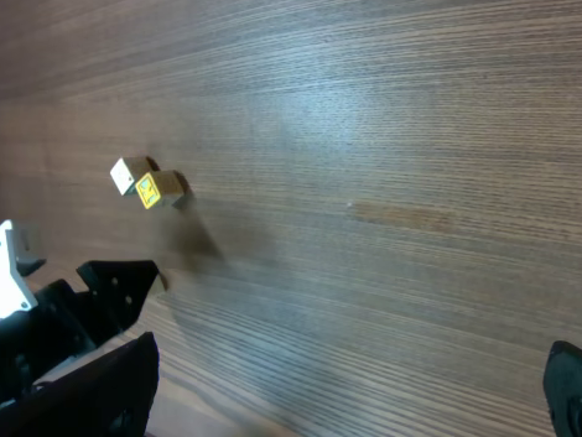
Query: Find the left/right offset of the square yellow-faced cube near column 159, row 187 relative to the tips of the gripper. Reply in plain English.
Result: To be in line with the square yellow-faced cube near column 159, row 187, the fingertips should slide 19.3 cm to the left.
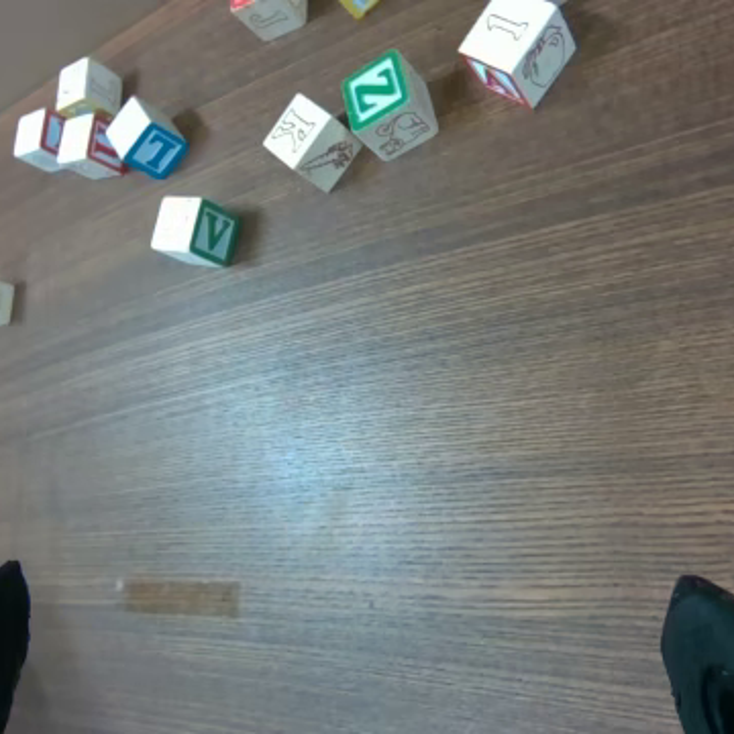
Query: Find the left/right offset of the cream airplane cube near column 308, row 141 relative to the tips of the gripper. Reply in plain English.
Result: To be in line with the cream airplane cube near column 308, row 141, the fingertips should slide 1.9 cm to the left.
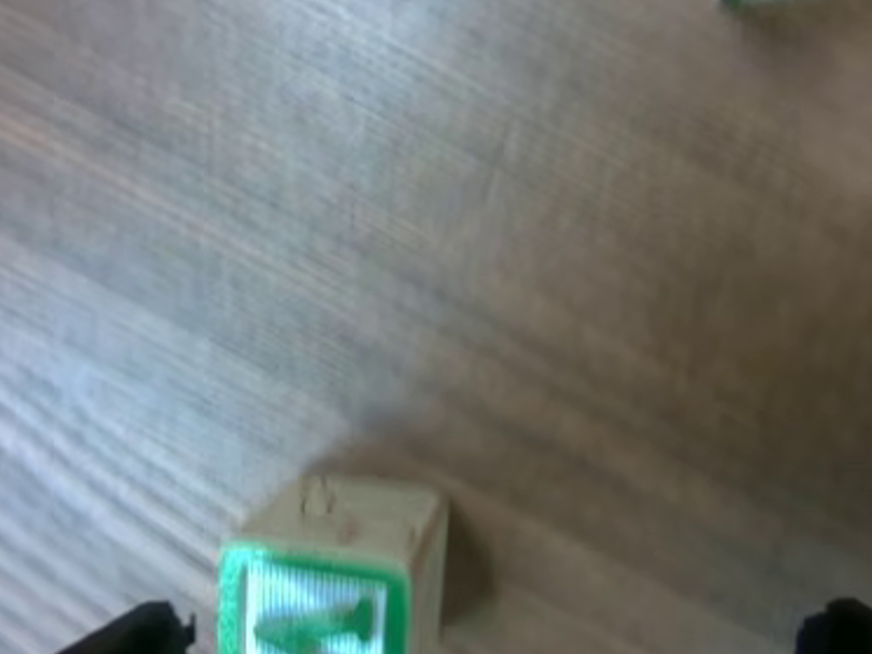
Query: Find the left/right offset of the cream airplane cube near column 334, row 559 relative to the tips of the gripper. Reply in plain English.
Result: To be in line with the cream airplane cube near column 334, row 559, the fingertips should slide 2.4 cm to the left.
